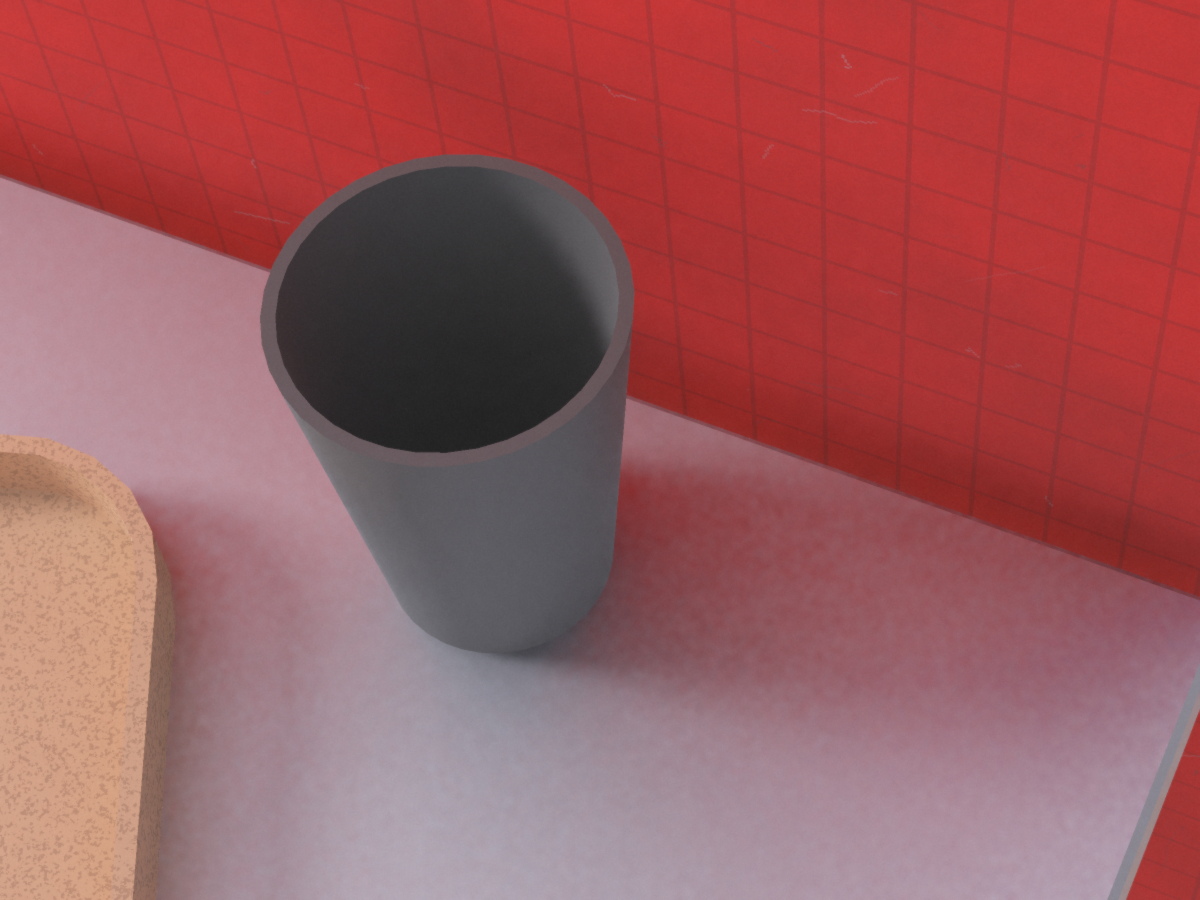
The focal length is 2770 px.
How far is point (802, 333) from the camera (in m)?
0.61
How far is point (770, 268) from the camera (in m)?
0.60
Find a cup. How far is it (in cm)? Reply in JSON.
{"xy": [461, 360], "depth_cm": 59.8}
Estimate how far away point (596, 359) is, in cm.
57.2
